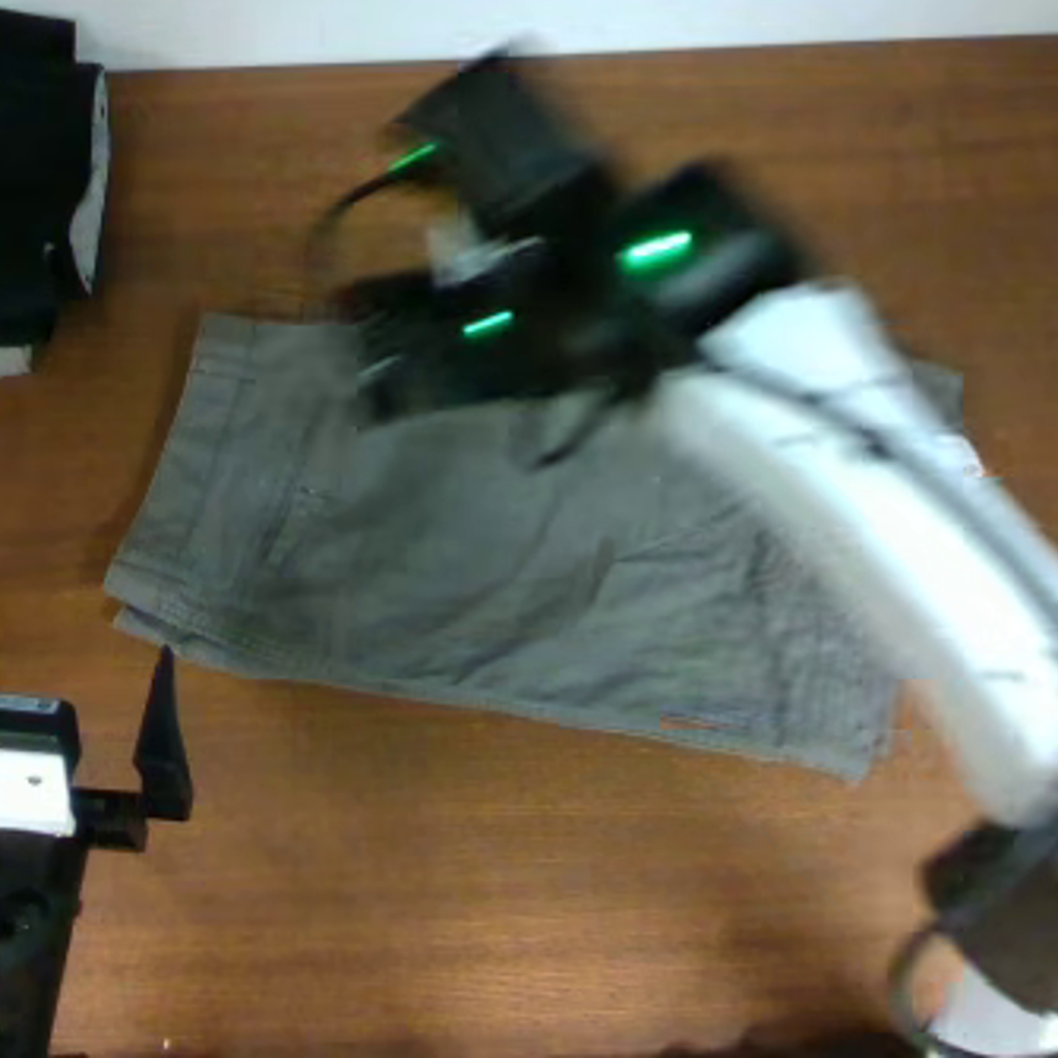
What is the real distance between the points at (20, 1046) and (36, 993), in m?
0.024
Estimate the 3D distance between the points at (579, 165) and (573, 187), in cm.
0.9
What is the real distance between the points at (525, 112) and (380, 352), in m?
0.161
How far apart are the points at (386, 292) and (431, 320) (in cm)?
2.9
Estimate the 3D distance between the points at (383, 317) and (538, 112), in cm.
15.5
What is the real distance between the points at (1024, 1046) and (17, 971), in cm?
42.1
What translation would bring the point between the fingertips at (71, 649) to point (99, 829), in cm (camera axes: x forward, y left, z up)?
-6.2, -3.0, -8.1
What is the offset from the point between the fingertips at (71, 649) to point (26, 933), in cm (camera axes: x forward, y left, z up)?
-9.2, -0.4, -12.2
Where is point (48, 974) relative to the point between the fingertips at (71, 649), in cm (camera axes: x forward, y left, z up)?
-9.0, -1.4, -14.2
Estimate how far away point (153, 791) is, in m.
0.717
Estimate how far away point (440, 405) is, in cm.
64.2
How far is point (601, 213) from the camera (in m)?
0.534
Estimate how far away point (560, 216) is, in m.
0.530
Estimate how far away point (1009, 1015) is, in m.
0.573
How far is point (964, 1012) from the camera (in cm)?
61.8
